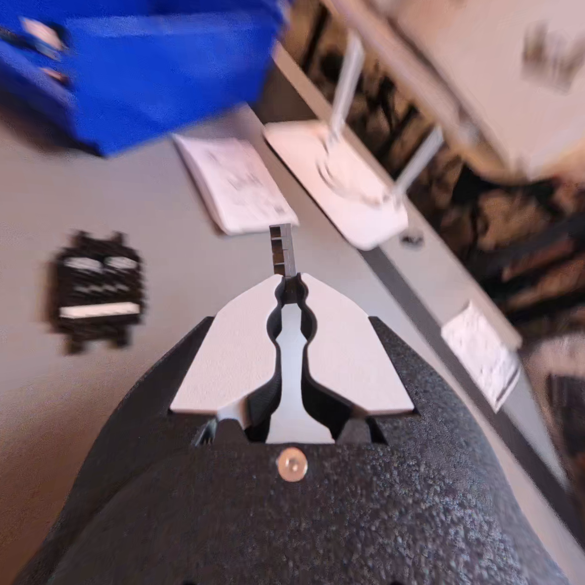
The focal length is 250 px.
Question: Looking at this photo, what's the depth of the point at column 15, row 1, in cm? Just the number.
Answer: 25.4

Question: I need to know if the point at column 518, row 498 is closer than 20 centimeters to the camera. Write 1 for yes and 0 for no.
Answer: 0

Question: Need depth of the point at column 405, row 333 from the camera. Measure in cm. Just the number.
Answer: 29.4

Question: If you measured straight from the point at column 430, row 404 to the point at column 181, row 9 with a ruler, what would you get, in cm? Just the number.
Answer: 56.0

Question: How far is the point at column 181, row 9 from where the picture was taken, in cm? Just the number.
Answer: 35.4

